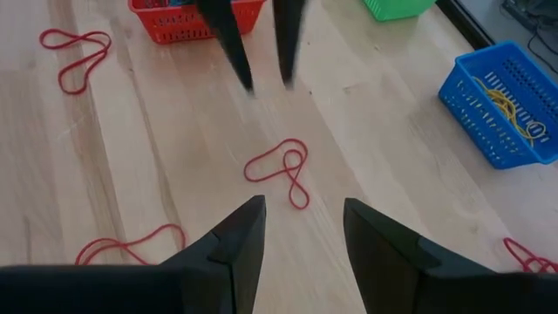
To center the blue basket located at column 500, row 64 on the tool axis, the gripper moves 29.4 cm right and 4.1 cm up.
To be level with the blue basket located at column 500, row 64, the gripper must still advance 31.3 cm.
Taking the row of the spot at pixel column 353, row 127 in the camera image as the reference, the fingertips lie below it.
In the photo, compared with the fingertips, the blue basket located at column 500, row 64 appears higher.
